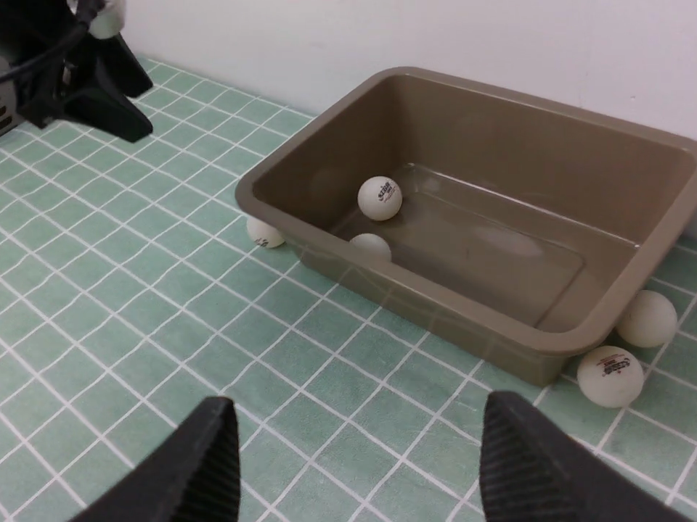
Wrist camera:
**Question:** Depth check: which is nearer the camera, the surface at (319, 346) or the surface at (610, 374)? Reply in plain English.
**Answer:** The surface at (610, 374) is in front.

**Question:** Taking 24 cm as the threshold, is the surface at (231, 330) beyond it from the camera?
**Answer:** yes

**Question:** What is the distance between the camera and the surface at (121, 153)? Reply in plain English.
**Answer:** About 77.1 cm from the camera.

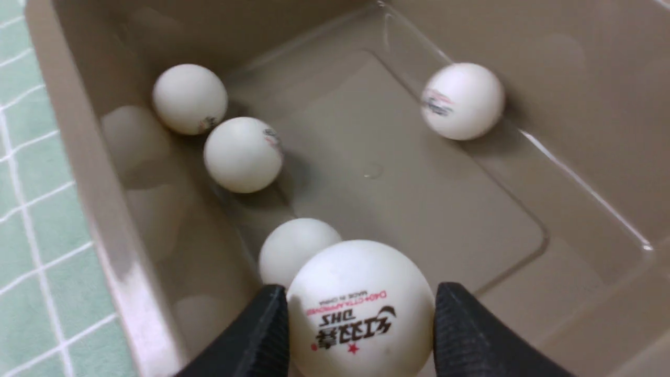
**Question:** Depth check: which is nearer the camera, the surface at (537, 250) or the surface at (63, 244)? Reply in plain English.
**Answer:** The surface at (537, 250) is in front.

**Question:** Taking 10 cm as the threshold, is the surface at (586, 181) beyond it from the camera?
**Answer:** yes

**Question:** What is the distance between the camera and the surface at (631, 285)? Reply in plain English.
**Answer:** About 21.0 cm from the camera.

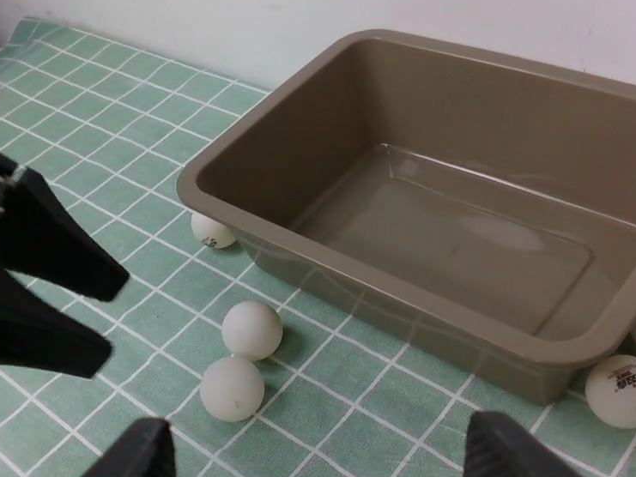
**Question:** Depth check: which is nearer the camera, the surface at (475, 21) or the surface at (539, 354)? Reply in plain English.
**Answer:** The surface at (539, 354) is in front.

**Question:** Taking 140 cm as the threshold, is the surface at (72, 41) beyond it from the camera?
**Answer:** no

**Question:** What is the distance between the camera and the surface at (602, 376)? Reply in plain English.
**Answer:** About 43.0 cm from the camera.

